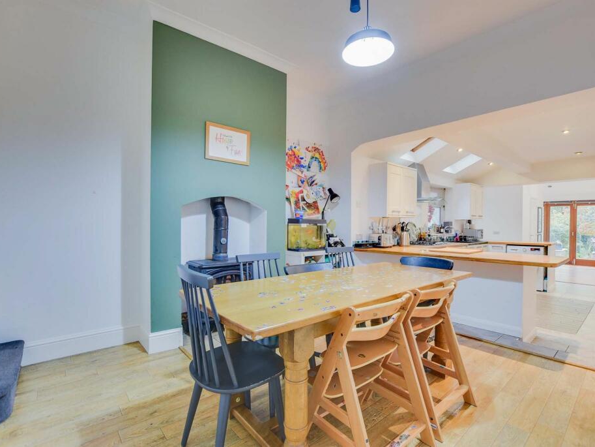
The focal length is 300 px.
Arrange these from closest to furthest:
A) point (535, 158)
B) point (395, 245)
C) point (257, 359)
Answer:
point (257, 359) < point (395, 245) < point (535, 158)

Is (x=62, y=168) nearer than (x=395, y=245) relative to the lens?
Yes

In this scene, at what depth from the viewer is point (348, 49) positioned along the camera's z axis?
1.96m

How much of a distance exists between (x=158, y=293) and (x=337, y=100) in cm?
341

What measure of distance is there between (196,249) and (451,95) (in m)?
3.15

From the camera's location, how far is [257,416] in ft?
5.88

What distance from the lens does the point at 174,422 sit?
1.72 metres

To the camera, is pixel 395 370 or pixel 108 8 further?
pixel 108 8

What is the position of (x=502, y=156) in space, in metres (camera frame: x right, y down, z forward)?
(3.63, -1.18, 5.30)

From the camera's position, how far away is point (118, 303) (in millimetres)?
2743

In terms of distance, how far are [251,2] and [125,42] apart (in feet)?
4.22

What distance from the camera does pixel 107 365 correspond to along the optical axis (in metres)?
2.36

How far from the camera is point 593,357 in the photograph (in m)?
2.64

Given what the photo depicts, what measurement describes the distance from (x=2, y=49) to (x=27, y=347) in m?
2.32

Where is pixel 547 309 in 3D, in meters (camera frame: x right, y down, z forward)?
(3.51, 1.21, 4.20)

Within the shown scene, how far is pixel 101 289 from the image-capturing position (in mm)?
2659

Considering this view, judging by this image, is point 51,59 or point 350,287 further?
point 51,59

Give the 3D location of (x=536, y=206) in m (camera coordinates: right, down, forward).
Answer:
(7.06, -0.50, 8.86)

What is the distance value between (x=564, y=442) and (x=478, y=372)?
0.74 meters

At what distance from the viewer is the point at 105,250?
2.68 meters

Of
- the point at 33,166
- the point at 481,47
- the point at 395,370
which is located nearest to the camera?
the point at 395,370

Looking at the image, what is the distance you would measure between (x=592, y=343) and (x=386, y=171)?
2.85 metres

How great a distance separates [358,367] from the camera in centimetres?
138
